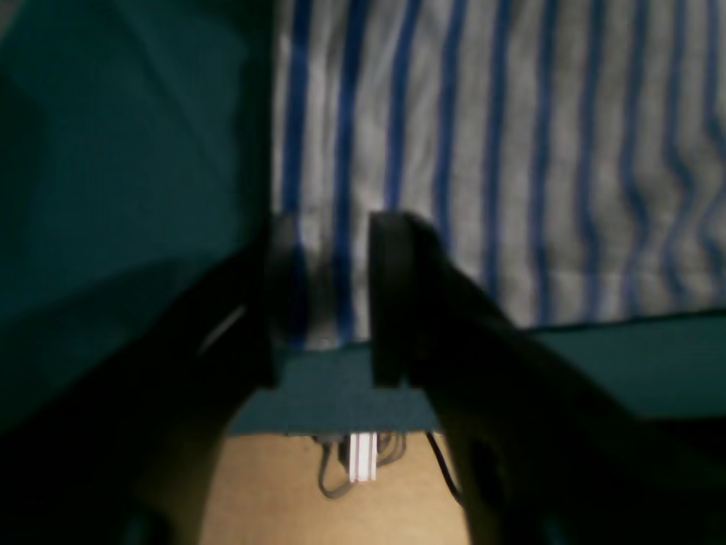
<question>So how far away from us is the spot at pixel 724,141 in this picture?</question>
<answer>0.155 m.</answer>
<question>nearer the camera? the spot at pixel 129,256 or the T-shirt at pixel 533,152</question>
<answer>The spot at pixel 129,256.</answer>
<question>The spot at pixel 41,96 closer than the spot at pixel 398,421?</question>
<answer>Yep.</answer>
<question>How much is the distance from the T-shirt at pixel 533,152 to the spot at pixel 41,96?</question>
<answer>0.150 m.</answer>
